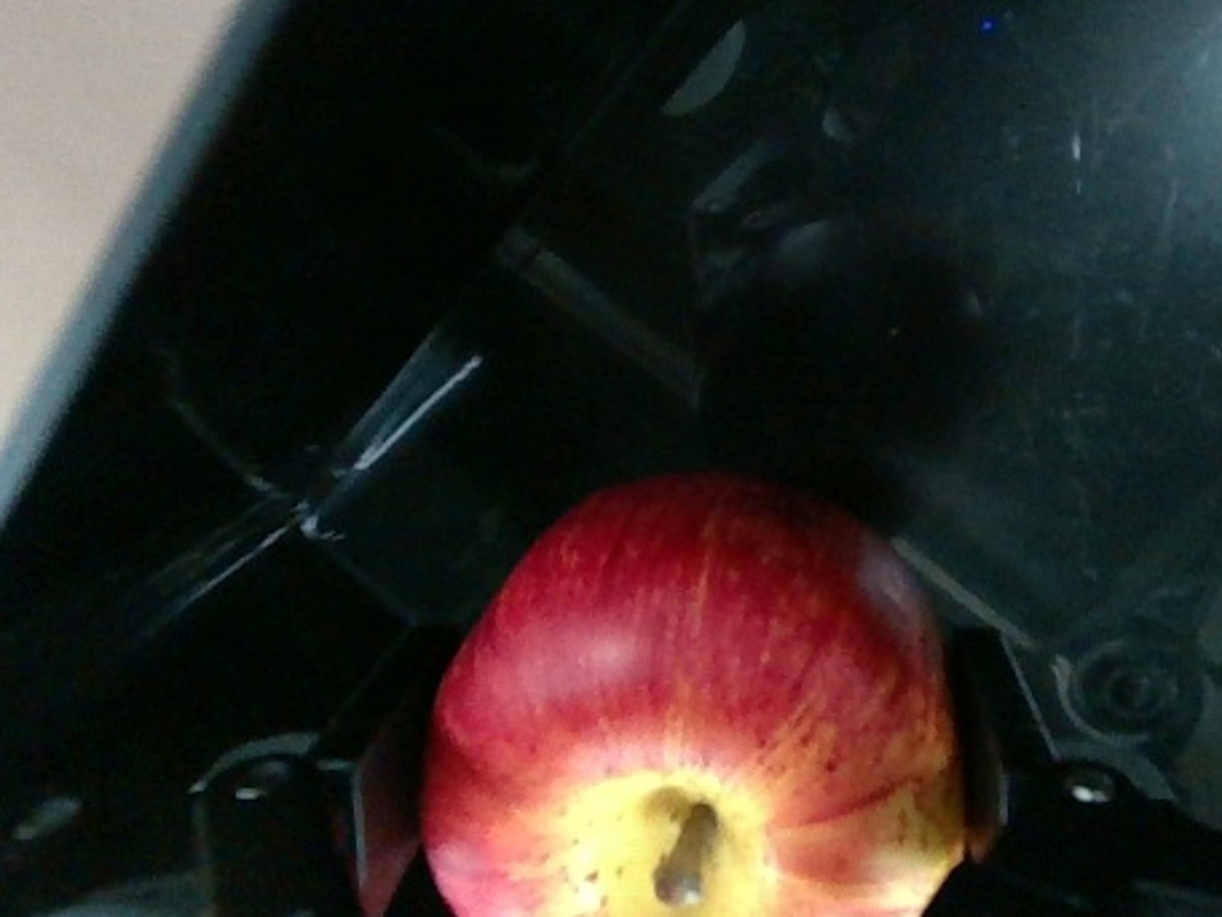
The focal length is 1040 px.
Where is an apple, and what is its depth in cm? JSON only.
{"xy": [692, 746], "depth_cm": 11.6}
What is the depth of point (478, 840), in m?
0.120
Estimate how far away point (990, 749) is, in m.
0.123
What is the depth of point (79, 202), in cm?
21.8
